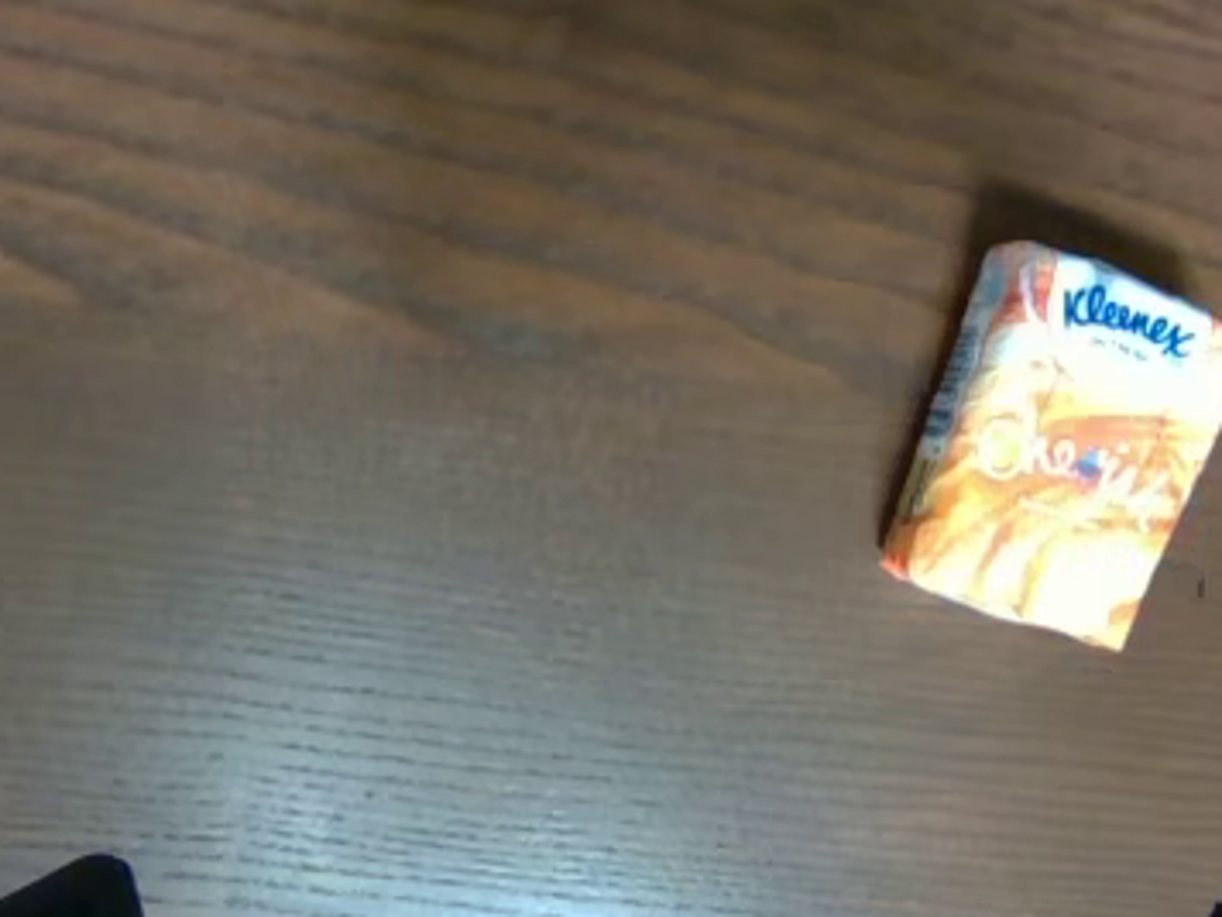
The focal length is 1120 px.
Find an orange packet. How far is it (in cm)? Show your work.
Location: (1093, 372)
Edge pixels: (1005, 616), (1128, 280)
Apparent size = √((1128 − 1005)² + (616 − 280)²) = 358 px
Real size ≈ 7.4 cm
Distance from the camera = focal length × real size ÷ apparent size = 1120 × 7.4 ÷ 358 = 23.2 cm
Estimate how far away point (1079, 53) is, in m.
0.25
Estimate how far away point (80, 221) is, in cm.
22.3
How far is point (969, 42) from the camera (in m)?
0.24
